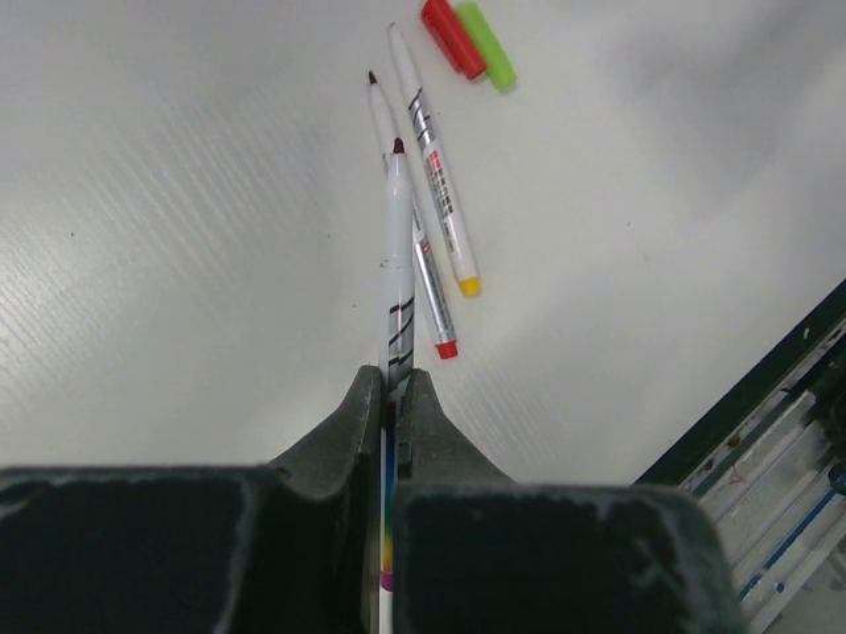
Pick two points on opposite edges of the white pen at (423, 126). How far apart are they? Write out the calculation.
Physical size ≈ 13.0 cm
Opposite edges: (394, 24), (473, 295)
Size in pixels = √((473 − 394)² + (295 − 24)²) = 282 px
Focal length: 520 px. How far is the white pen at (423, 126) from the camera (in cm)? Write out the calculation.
Depth = focal length × physical size / size in pixels = 520 × 13.0 / 282 = 24.0 cm
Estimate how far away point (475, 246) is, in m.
0.249
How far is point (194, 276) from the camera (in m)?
0.211
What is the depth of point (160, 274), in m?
0.207
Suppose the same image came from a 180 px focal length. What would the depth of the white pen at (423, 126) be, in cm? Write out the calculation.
Depth = focal length × physical size / size in pixels = 180 × 13.0 / 282 = 8.3 cm
